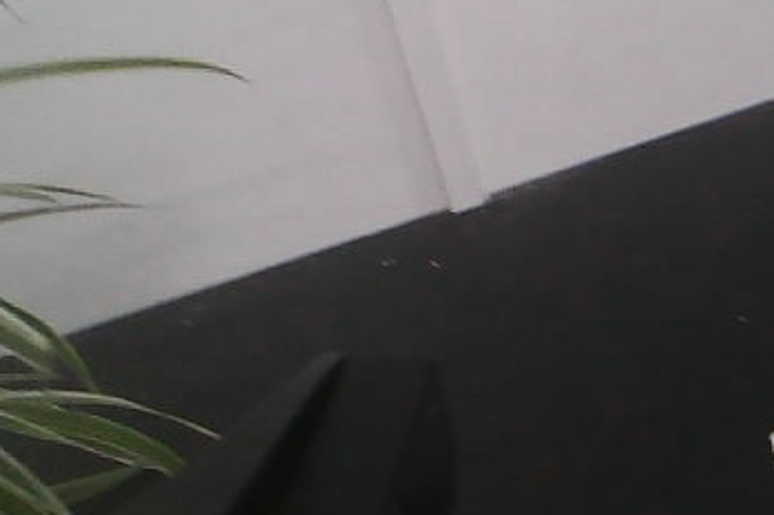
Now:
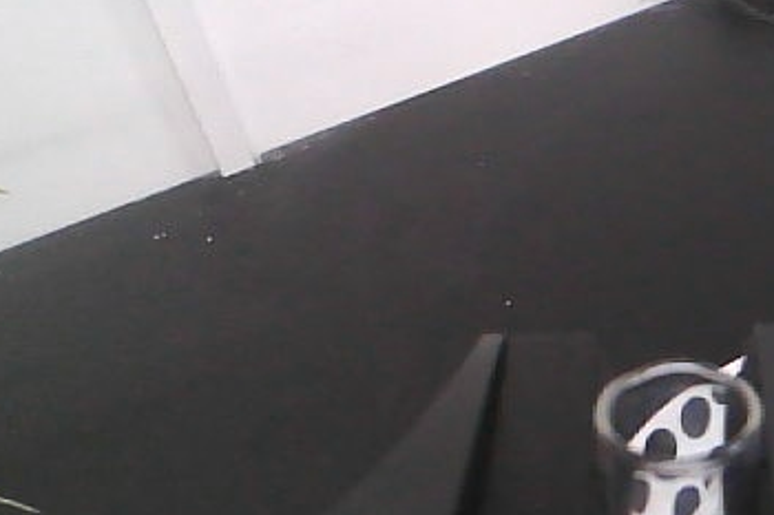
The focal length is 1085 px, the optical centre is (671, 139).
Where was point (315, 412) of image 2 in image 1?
[531, 421]
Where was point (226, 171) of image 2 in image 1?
[456, 208]
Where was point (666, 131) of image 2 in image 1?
out of view
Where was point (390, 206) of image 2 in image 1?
[617, 236]
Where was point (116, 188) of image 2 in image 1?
[350, 219]
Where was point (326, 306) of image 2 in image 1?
[547, 323]
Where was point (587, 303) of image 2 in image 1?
out of view
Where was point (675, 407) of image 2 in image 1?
moved
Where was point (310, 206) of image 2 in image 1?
[536, 237]
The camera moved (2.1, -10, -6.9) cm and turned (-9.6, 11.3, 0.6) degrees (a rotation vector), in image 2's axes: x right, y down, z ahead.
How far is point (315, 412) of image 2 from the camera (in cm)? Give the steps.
In image 1: (531, 421)
Lens distortion: small
With the camera's turn undone = (531, 421) rotated by (9.6, -11.3, -0.6) degrees = (314, 244)
Parallax in y = 244 - 412 = -168 px
Pixels from centre = 244 - 139 = 105 px
Depth = (focal length * move down - pixels from centre * move ahead) / parallax = (1085 * (-10) - 105 * (-6.9)) / (-168) = (-10850 - (-724.5)) / (-168) = -10125.5 / (-168) = 60.3 cm
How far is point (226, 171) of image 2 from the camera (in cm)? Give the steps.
In image 1: (456, 208)
Lens distortion: small
With the camera's turn undone = (456, 208) rotated by (9.6, -11.3, -0.6) degrees = (220, 27)
Parallax in y = 27 - 171 = -144 px
Pixels from centre = 27 - 139 = -112 px
Depth = (focal length * move down - pixels from centre * move ahead) / parallax = (1085 * (-10) - (-112) * (-6.9)) / (-144) = (-10850 - 772.8) / (-144) = -11622.8 / (-144) = 80.7 cm
